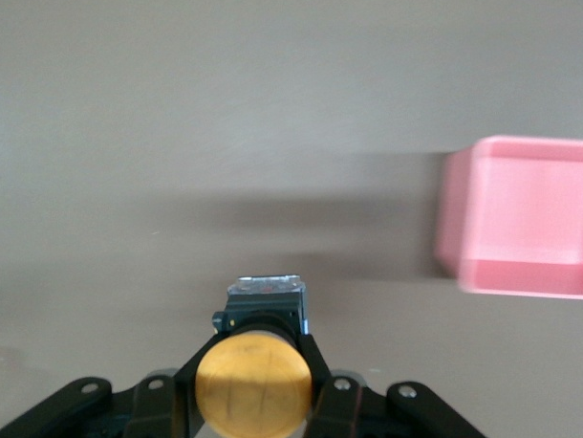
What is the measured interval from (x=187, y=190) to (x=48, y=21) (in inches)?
7.08

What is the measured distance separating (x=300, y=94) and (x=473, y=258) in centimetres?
20.8

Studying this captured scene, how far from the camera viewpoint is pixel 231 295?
16.7cm

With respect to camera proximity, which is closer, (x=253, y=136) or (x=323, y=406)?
(x=323, y=406)

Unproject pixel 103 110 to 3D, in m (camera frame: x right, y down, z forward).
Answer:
(-0.160, -0.093, 0.313)

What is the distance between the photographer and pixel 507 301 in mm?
334

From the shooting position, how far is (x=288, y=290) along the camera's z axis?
0.177 meters

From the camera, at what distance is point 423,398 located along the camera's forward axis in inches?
4.18

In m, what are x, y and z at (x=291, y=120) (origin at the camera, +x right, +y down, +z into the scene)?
(0.000, -0.083, 0.313)

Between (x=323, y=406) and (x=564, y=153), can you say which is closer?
(x=323, y=406)

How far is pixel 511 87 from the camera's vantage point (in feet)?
1.012

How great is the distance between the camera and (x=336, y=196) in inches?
12.66

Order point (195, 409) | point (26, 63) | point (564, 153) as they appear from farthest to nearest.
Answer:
point (26, 63) > point (564, 153) > point (195, 409)

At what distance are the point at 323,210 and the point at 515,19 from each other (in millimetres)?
221

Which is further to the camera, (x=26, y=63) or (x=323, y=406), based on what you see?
(x=26, y=63)

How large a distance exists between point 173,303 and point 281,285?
189 millimetres

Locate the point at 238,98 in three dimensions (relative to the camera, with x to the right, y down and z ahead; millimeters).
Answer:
(-45, -102, 311)

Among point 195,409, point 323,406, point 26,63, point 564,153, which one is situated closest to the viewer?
point 323,406

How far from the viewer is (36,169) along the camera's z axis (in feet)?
1.049

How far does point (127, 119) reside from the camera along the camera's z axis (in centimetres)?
31.4

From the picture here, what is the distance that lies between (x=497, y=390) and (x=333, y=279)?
19.0 centimetres

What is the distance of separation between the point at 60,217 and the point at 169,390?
279mm

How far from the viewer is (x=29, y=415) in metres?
0.096
